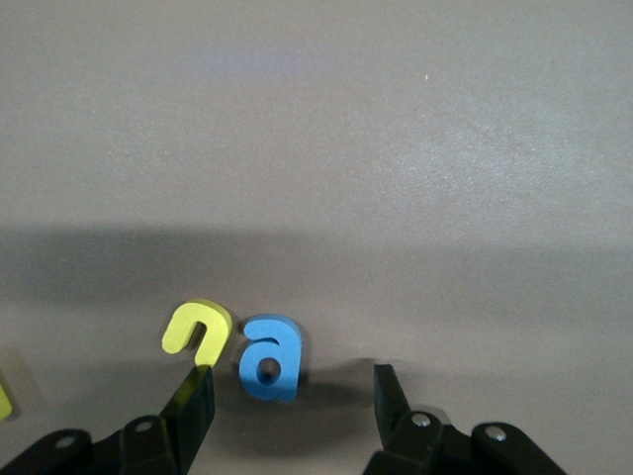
- How far is the yellow hooked letter at pixel [215, 332] from where the picture was taken?
a: 5.9 in
b: 3.0 in
c: 11.5 in
d: 22.3 in
- a
- Give me the direct distance from the point at [507, 398] to the yellow hooked letter at pixel [215, 332].
a: 1.4 in
b: 4.9 in
c: 2.1 in
d: 3.2 in
- b
- Distance of the point at [551, 432] from the lens?
a: 61.5 in
b: 28.8 in
c: 13.5 in
d: 6.3 in
- d
- Let me check the distance from the point at [212, 178] to the point at [81, 32].
a: 3.1 in
b: 6.3 in
- a
- What's the camera depth reading for the point at [45, 52]?
a: 4.0 in
b: 6.0 in
- b
- Camera distance of the point at [507, 398]?
a: 6.3 in
b: 11.5 in
- a
- please estimate depth for the point at [116, 267]
a: 12.8 in
b: 6.2 in
c: 3.0 in
- b
